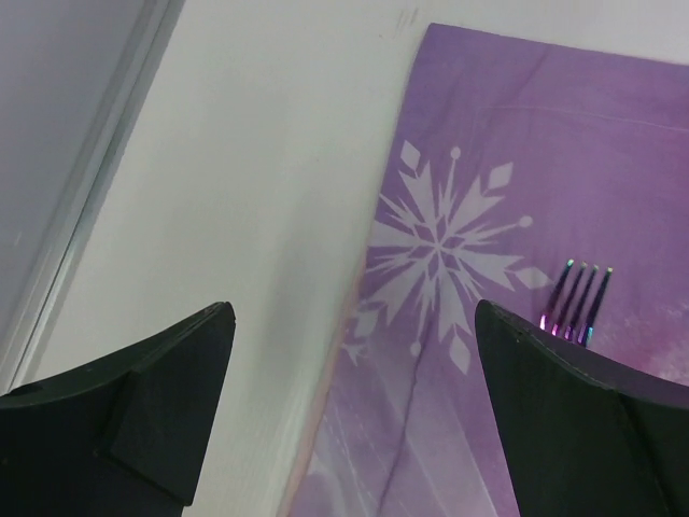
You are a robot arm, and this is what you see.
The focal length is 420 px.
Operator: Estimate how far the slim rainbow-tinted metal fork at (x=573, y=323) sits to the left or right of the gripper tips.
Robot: 11.7 centimetres to the right
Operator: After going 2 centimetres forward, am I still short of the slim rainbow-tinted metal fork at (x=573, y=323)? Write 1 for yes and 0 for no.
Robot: 1
